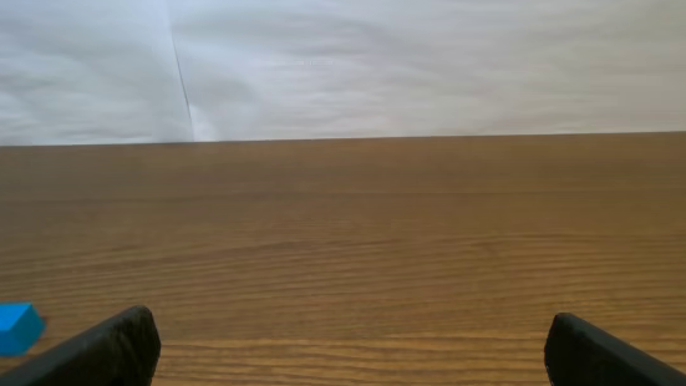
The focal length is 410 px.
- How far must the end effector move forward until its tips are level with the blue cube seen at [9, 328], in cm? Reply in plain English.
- The axial distance from the jaws to the blue cube seen at [9, 328] is 13.8 centimeters.
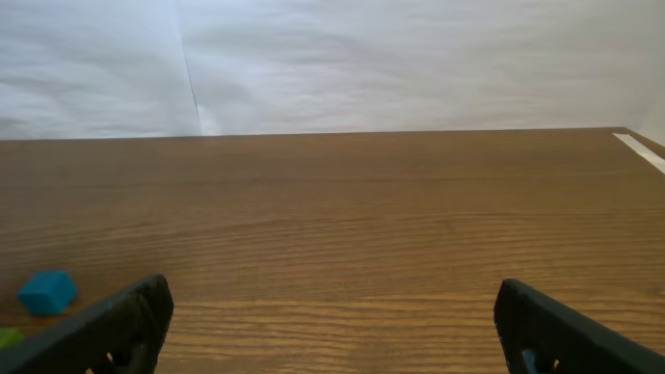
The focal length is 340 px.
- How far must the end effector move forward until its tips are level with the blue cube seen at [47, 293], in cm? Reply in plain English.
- The axial distance from the jaws to the blue cube seen at [47, 293] is 13.7 centimeters.
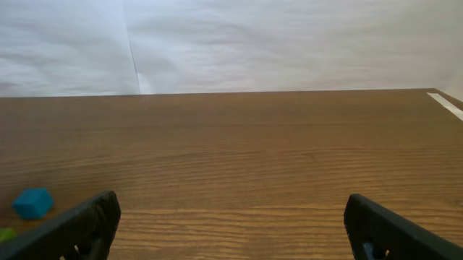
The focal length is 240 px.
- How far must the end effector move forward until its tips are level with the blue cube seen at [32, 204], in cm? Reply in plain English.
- The axial distance from the jaws to the blue cube seen at [32, 204] is 13.7 centimeters.
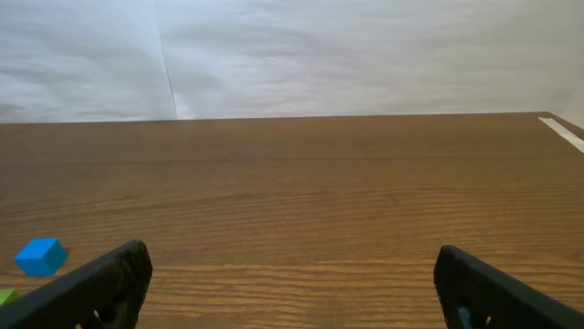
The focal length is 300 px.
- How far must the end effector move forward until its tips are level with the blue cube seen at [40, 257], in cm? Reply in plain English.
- The axial distance from the jaws to the blue cube seen at [40, 257] is 13.7 centimeters.
